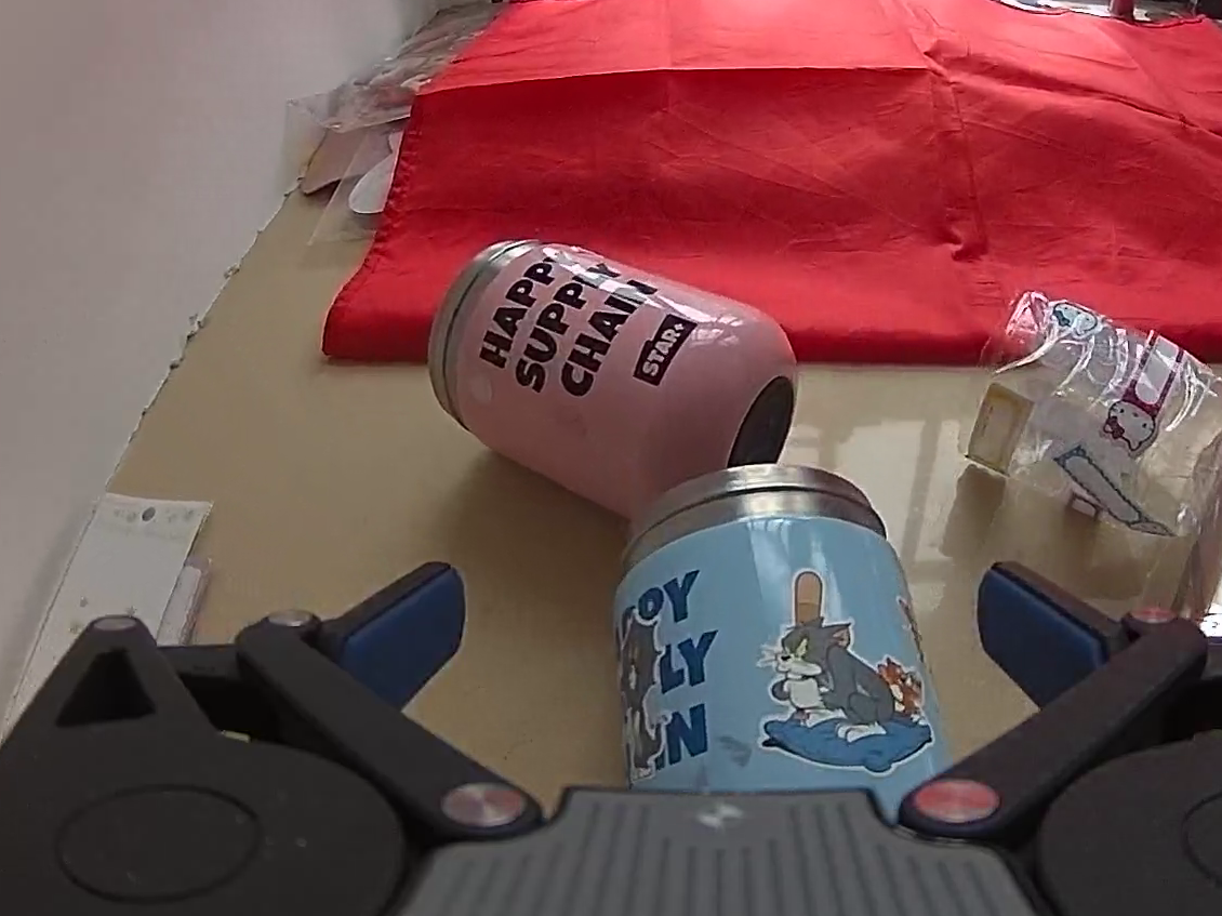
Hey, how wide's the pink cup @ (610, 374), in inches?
2.9in
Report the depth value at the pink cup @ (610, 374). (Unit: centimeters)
23.6cm
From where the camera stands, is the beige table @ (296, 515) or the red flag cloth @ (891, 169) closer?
The beige table
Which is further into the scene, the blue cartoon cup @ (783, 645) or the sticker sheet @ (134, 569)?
The sticker sheet
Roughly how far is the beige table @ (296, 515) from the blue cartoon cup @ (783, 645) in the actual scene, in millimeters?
226mm
